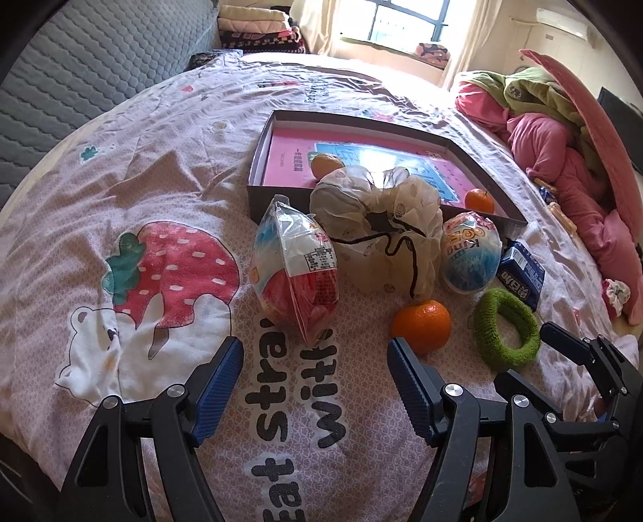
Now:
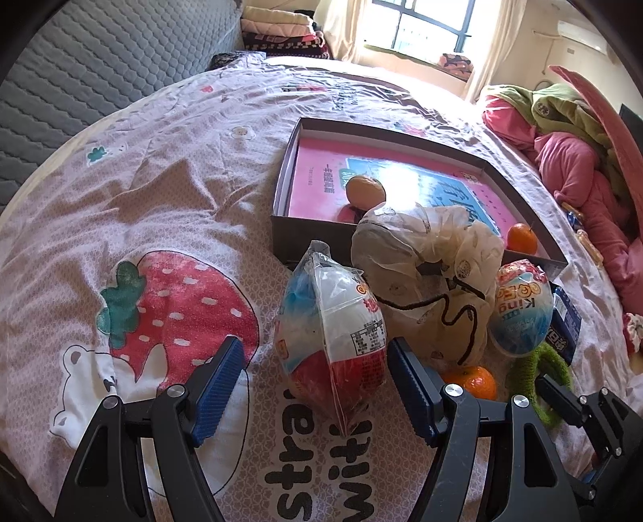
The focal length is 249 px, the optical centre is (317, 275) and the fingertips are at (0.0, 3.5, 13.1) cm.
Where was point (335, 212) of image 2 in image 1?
[302, 184]
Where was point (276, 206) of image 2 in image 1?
[251, 181]
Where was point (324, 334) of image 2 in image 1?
[283, 254]
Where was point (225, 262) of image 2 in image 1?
[211, 226]
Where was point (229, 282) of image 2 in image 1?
[214, 239]
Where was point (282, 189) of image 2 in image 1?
[257, 169]
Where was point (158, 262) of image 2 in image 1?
[155, 230]
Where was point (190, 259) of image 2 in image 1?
[182, 226]
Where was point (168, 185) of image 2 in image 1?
[158, 173]
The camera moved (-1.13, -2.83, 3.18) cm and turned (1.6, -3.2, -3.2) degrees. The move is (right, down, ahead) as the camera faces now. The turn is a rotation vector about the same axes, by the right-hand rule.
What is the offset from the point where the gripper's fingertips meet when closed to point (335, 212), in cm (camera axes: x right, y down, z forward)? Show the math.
Match in image 1: (302, 184)
Lens distortion: too large to triangulate
Depth by eye ≈ 20.0 cm
Right of the camera = (x − centre x) × depth ÷ focal length = (335 − 317) × 20.0 ÷ 249 = 1.4 cm
Down from the camera = (y − centre y) × depth ÷ focal length = (212 − 275) × 20.0 ÷ 249 = -5.1 cm
Offset = (right, down, depth) − fingertips = (1.4, -5.1, 20.0) − (0.0, 3.5, 13.1) = (1.4, -8.6, 6.9) cm
Would closing now pinch that exact spot? no
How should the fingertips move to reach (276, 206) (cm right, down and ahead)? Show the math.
Match in image 1: (251, 181)
Lens distortion: too large to triangulate
Depth by eye ≈ 15.5 cm
Right of the camera = (x − centre x) × depth ÷ focal length = (276 − 317) × 15.5 ÷ 249 = -2.6 cm
Down from the camera = (y − centre y) × depth ÷ focal length = (206 − 275) × 15.5 ÷ 249 = -4.3 cm
Offset = (right, down, depth) − fingertips = (-2.6, -4.3, 15.5) − (0.0, 3.5, 13.1) = (-2.6, -7.8, 2.4) cm
Would closing now pinch that exact spot? no
